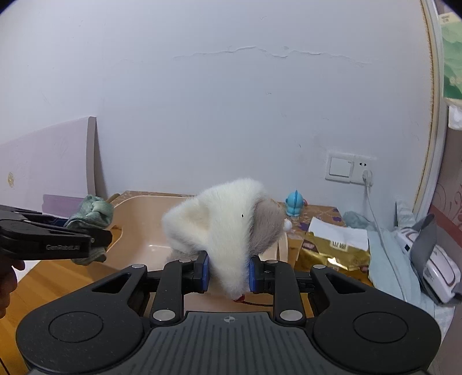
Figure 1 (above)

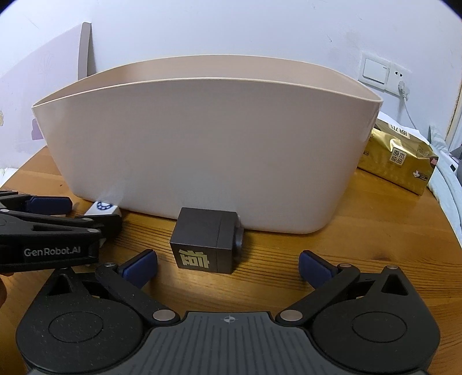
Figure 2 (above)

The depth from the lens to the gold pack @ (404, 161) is 20.4 centimetres.
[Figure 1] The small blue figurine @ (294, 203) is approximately 5.1 centimetres in width.
